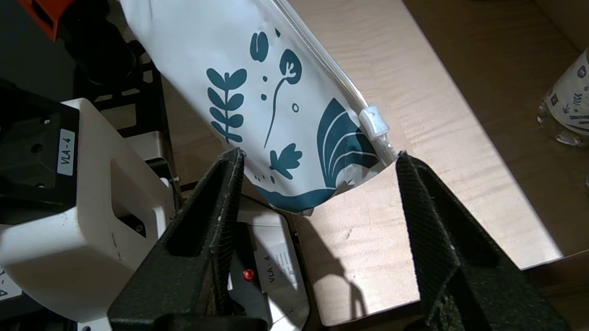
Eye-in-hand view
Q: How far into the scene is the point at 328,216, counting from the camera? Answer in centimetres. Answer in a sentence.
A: Measured from the camera, the point at 328,216 is 31.0 cm away.
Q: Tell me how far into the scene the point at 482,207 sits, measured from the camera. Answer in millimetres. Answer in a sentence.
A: The distance between the lens and the point at 482,207 is 302 mm.
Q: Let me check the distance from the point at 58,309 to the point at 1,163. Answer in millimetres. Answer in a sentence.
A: The vector from the point at 58,309 to the point at 1,163 has a length of 187 mm.
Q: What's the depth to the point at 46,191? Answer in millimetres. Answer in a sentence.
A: The point at 46,191 has a depth from the camera of 224 mm.
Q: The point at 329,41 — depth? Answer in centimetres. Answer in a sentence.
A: From the lens, the point at 329,41 is about 41.2 cm away.
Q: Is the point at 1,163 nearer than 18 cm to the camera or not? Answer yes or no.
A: no
